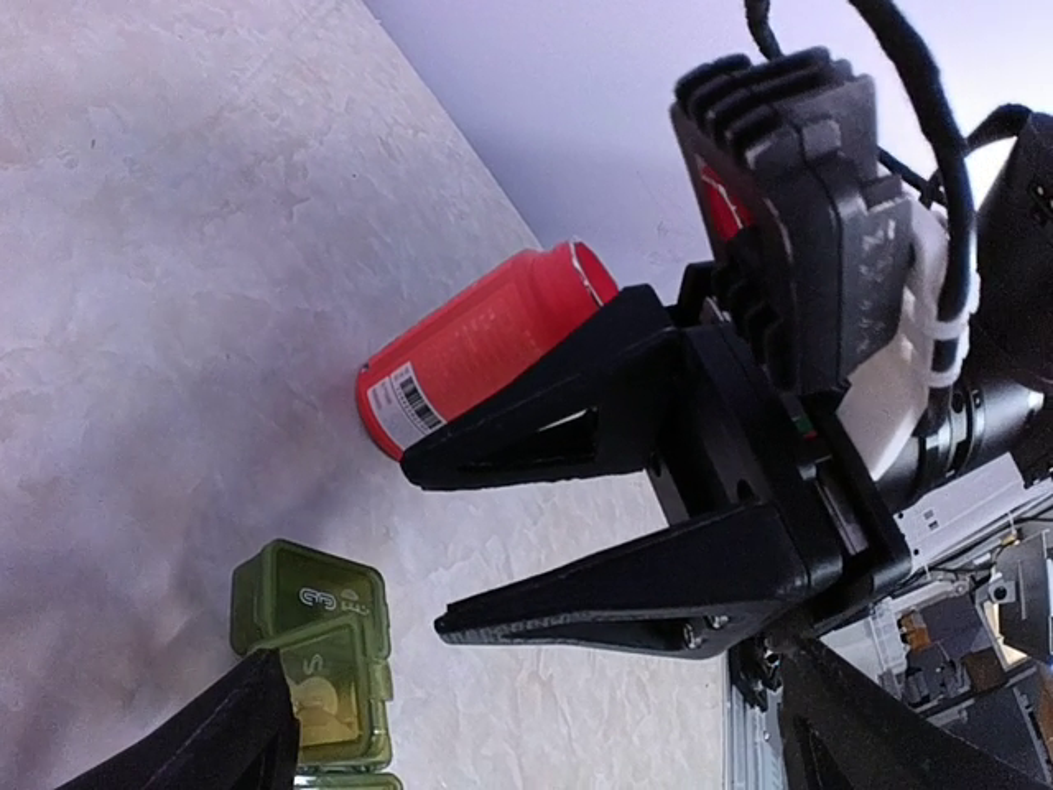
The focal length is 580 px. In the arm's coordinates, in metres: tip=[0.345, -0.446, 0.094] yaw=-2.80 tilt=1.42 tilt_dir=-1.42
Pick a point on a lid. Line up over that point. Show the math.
Lid: at (308, 585)
Going straight down, the gripper lands at: (284, 739)
Offset right in the picture ≈ -0.017 m, after correcting for the viewing angle (in raw pixels, the point is right of the landing spot)
Offset up in the picture ≈ 0.034 m
Picture right, in the arm's axes = (cos(yaw), sin(yaw)) = (cos(-2.80), sin(-2.80)) = (-0.942, -0.335)
Picture up, in the arm's axes = (-sin(yaw), cos(yaw)) = (0.335, -0.942)
Move = offset right · picture right + offset up · picture up = -0.017 · (-0.942, -0.335) + 0.034 · (0.335, -0.942) = (0.027, -0.026) m
Goal = tip + move = (0.345, -0.446) + (0.027, -0.026) = (0.372, -0.472) m
Distance to move = √(0.027² + (-0.026)²) = 0.037 m
Lined up before the move (within 0.02 m)? 0.037 ≥ 0.02, so no
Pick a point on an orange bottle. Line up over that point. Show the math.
Orange bottle: at (466, 353)
Going straight down, the gripper lands at: (284, 739)
Offset right in the picture ≈ 0.000 m
Offset up in the picture ≈ 0.123 m
Picture right, in the arm's axes = (cos(yaw), sin(yaw)) = (cos(-2.80), sin(-2.80)) = (-0.942, -0.335)
Picture up, in the arm's axes = (-sin(yaw), cos(yaw)) = (0.335, -0.942)
Move = offset right · picture right + offset up · picture up = 0.000 · (-0.942, -0.335) + 0.123 · (0.335, -0.942) = (0.041, -0.116) m
Goal = tip + move = (0.345, -0.446) + (0.041, -0.116) = (0.386, -0.562) m
Distance to move = √(0.041² + (-0.116)²) = 0.123 m
Lined up before the move (within 0.02 m)? 0.123 ≥ 0.02, so no
